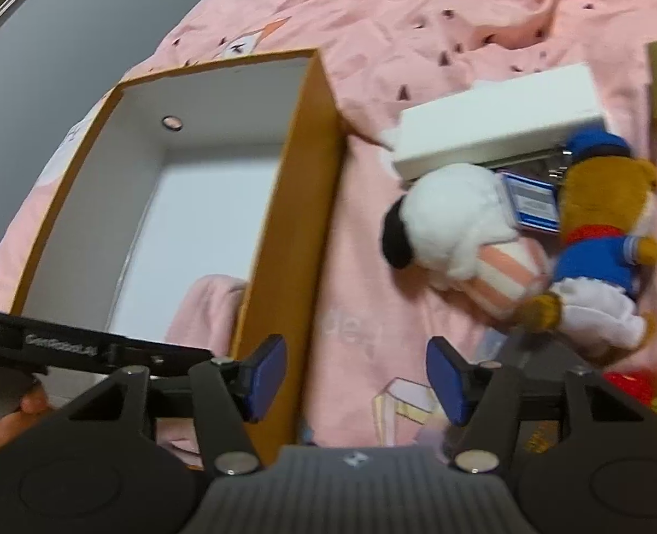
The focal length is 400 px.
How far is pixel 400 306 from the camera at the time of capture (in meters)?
0.277

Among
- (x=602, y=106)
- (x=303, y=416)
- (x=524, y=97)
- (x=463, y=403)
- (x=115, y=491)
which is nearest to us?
(x=115, y=491)

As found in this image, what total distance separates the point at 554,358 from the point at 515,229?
84mm

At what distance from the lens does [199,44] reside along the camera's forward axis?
56.3 centimetres

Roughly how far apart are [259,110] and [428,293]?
229 mm

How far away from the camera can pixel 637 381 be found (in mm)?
151

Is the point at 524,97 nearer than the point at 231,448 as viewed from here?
No

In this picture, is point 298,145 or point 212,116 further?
point 212,116

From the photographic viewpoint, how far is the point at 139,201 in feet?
1.342

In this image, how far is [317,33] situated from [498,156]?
0.316 m

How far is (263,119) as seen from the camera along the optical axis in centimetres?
37.5

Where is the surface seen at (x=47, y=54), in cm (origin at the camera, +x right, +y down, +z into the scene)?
(-103.0, -73.6, 106.5)

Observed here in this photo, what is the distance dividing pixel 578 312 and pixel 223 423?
0.566 feet

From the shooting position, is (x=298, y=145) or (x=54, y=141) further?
(x=54, y=141)

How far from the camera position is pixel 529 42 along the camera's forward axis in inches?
13.01

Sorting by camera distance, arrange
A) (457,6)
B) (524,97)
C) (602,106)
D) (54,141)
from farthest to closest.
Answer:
(54,141)
(457,6)
(524,97)
(602,106)

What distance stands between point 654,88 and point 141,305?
443mm

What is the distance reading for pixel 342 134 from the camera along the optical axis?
0.361m

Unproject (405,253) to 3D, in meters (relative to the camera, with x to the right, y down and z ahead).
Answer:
(0.049, -0.008, 0.255)

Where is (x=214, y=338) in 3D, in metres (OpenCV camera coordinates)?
(-0.071, 0.044, 0.245)

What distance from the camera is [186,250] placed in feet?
1.263

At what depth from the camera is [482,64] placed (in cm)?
29.7

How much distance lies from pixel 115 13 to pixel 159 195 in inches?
55.04
